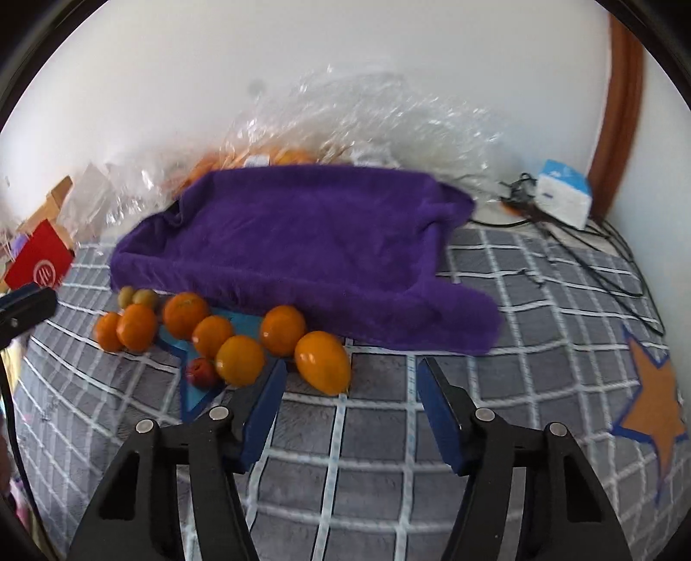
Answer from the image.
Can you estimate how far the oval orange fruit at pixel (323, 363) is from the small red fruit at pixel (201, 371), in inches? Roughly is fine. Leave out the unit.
3
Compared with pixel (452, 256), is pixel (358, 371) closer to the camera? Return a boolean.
true
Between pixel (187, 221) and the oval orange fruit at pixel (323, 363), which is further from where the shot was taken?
pixel (187, 221)
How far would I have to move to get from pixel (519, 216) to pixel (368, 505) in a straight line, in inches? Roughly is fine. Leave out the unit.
14
